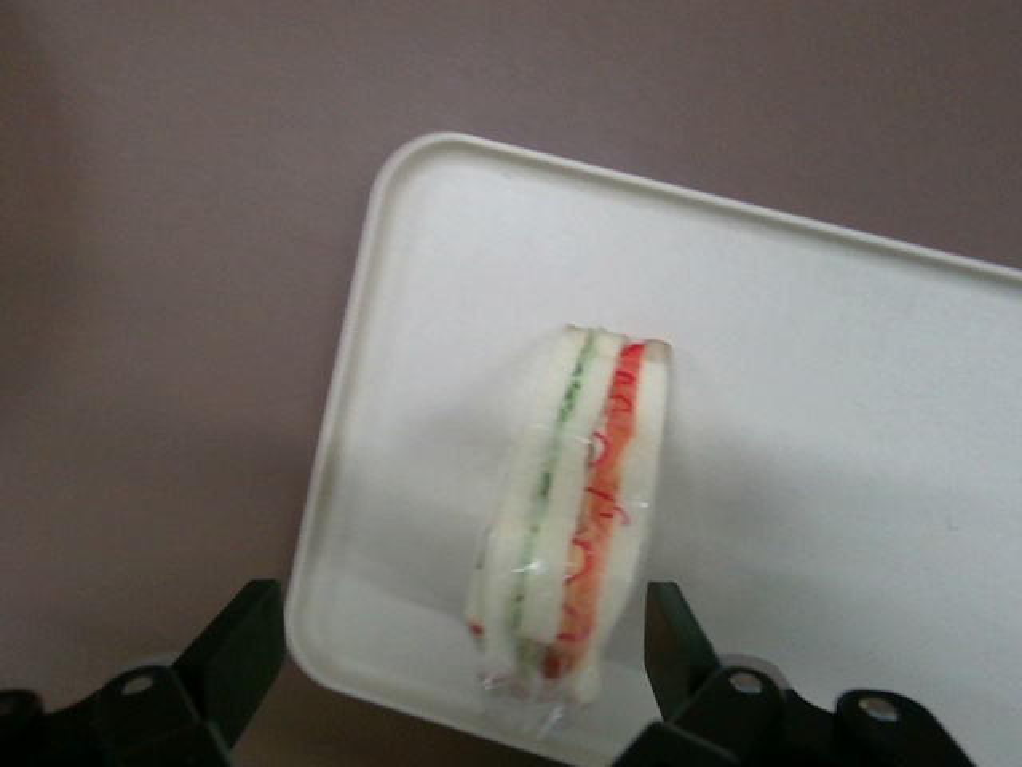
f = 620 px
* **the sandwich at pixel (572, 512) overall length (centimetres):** 15
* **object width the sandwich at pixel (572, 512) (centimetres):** 5
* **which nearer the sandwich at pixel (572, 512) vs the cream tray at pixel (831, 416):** sandwich
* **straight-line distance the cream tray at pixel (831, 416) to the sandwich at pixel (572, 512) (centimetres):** 13
